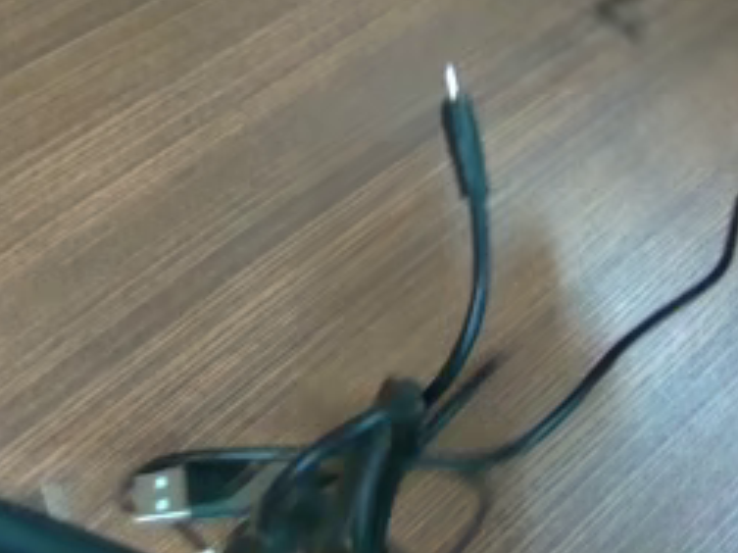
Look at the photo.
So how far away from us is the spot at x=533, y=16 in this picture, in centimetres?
49.9 centimetres
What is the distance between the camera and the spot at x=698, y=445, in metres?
0.429 metres
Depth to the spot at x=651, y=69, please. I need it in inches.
19.9 inches
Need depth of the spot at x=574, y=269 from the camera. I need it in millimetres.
447 millimetres
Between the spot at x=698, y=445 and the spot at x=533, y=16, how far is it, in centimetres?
22.8 centimetres
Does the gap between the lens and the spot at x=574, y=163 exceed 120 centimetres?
no
